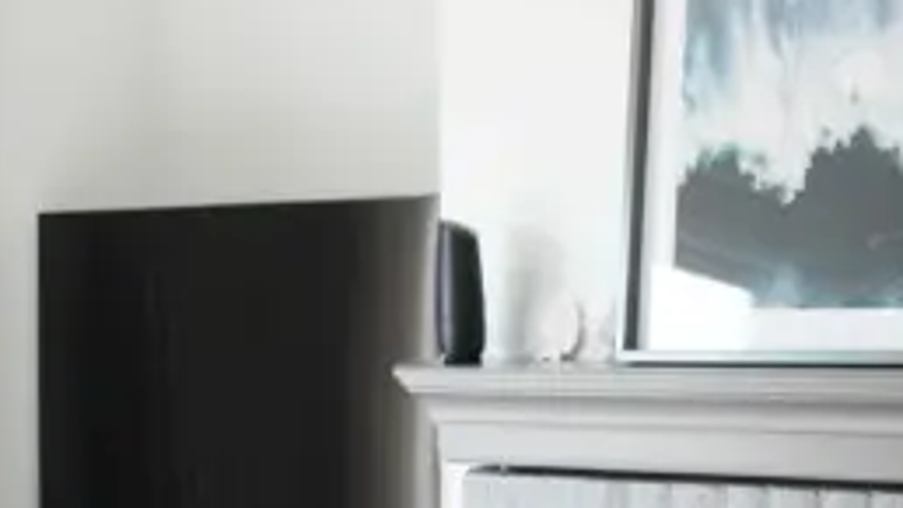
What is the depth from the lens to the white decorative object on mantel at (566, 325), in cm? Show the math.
Opposite edges: (565, 294), (564, 363)
Real size across the line of sight ≈ 12.2 cm
Size in the image = sqrt((565 - 564)^2 + (363 - 294)^2) = 69 px
Focal length ≈ 2430 px
Depth = focal length * real size / size in the image = 2430 * 12.2 / 69 = 429.7 cm
